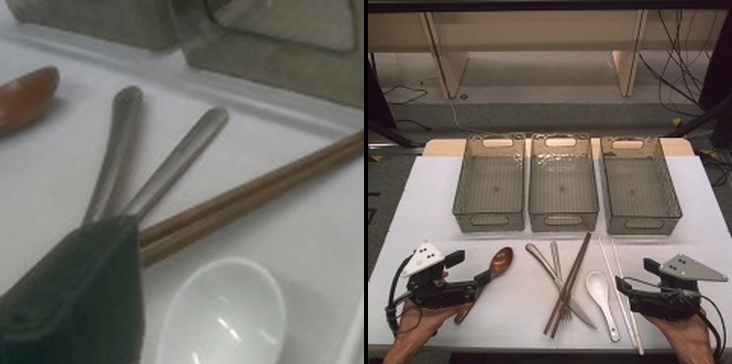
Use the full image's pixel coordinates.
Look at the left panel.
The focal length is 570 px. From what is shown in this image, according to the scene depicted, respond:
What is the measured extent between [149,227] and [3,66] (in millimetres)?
210

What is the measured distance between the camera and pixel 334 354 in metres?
0.18

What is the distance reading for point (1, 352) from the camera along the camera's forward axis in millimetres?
68

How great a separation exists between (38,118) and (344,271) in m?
0.20

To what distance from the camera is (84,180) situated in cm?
28.4

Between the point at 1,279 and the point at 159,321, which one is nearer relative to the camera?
the point at 159,321

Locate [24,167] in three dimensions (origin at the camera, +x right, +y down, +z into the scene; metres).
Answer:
(-0.077, -0.007, 0.303)

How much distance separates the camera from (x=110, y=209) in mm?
259

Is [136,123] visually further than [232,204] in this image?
Yes

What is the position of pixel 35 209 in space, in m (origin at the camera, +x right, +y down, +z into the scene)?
(-0.066, 0.013, 0.277)

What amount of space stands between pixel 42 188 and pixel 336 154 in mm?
141

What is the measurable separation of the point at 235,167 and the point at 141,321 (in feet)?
0.55

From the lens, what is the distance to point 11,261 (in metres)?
0.26

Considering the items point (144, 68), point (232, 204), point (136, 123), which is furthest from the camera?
point (144, 68)

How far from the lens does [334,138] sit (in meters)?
0.26

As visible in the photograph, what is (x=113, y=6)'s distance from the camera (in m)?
0.35

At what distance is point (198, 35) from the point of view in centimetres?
31.0
